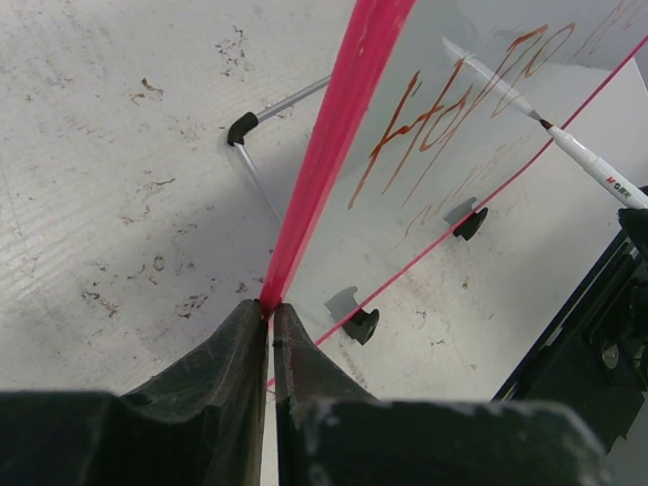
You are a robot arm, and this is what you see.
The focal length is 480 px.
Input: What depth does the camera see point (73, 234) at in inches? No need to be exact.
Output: The z-distance from the camera to point (73, 234) is 10 inches.
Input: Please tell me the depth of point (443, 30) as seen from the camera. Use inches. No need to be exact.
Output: Point (443, 30) sits 4 inches from the camera.
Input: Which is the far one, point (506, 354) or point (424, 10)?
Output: Of point (506, 354) and point (424, 10), the more distant from the viewpoint is point (506, 354).
